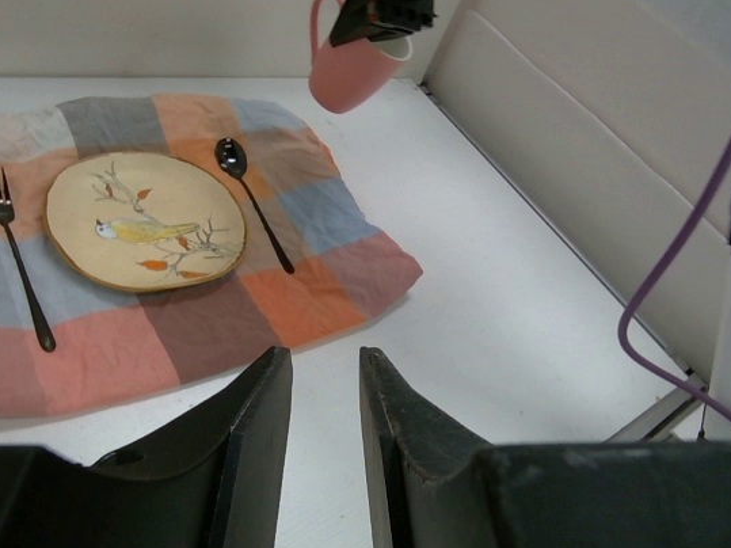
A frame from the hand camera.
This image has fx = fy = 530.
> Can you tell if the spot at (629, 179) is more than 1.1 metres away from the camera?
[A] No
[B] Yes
[A] No
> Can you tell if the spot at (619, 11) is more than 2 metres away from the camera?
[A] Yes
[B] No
[B] No
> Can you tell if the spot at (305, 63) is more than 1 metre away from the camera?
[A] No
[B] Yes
[A] No
